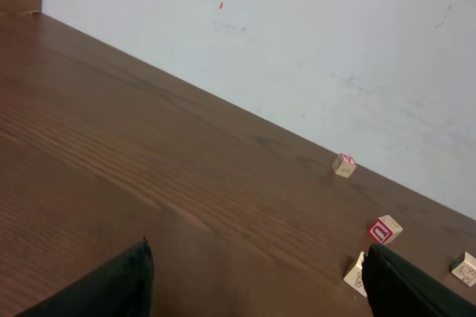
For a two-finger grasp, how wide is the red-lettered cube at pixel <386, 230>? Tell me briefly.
The real width of the red-lettered cube at pixel <386, 230> is roughly 39 millimeters.

